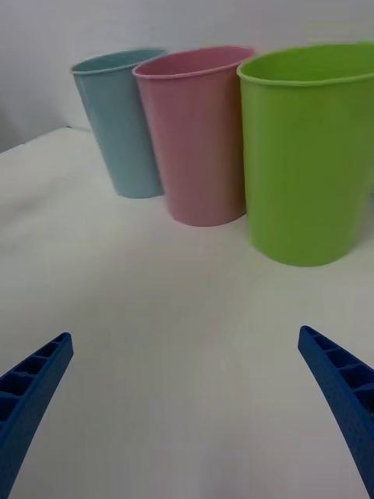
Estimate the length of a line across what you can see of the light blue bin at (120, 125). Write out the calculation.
True span ≈ 25.6 cm
Edges: (119, 52), (119, 194)
Span in pixels = 194 − 52 = 142 px
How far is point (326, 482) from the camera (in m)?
0.229
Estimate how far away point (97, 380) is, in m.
0.317
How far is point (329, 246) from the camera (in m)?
0.376
